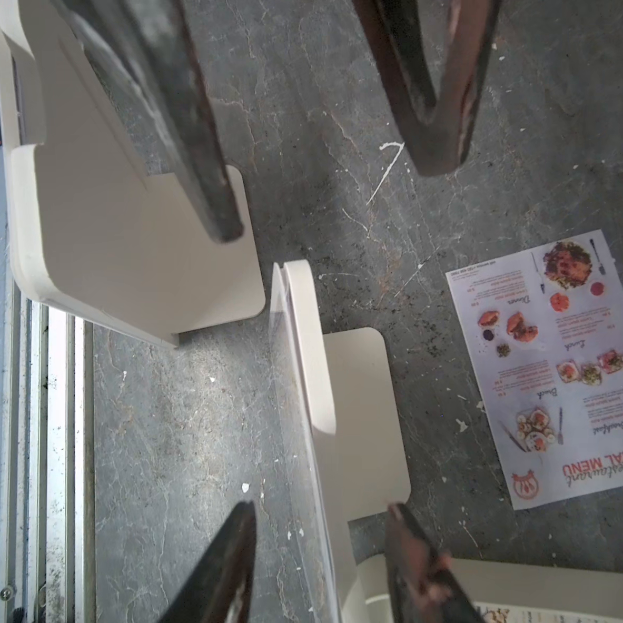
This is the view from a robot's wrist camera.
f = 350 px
> How long is a straight line from the fingertips to the red-headed SPECIAL MENU sheet at (572,400), in mm?
297 mm
